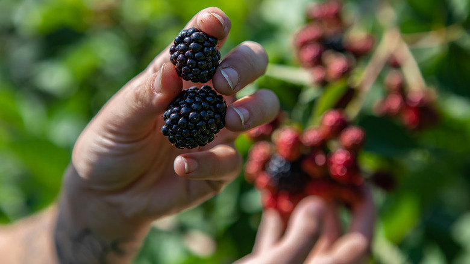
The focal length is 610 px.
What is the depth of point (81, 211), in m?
0.280
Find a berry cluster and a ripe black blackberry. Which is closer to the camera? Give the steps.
Berry cluster: pixel (308, 163), depth ~ 27.6 cm
Ripe black blackberry: pixel (194, 117), depth ~ 20.5 cm
Depths: 20.5 < 27.6
Closer to the camera: ripe black blackberry
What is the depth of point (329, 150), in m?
0.282
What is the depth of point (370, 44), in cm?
31.6
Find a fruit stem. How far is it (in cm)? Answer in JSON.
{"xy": [373, 70], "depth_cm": 29.9}
